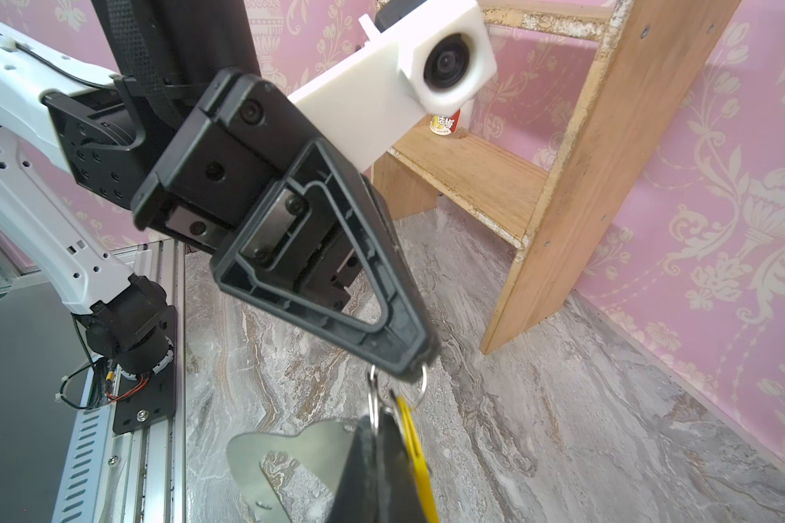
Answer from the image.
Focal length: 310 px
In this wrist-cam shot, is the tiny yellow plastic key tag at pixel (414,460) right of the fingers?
Yep

